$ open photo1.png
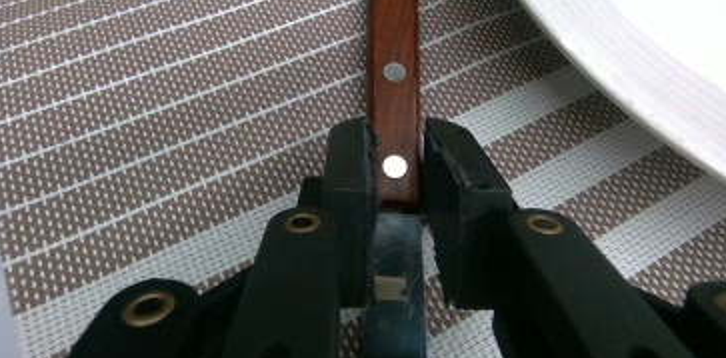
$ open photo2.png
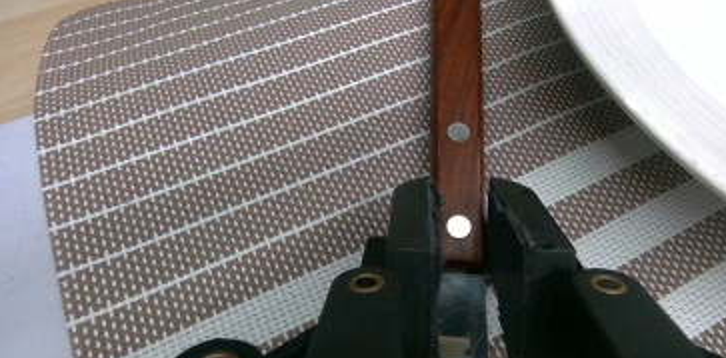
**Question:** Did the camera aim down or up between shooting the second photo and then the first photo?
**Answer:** Down.

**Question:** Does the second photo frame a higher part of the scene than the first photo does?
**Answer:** Yes.

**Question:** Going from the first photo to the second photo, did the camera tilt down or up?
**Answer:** Up.

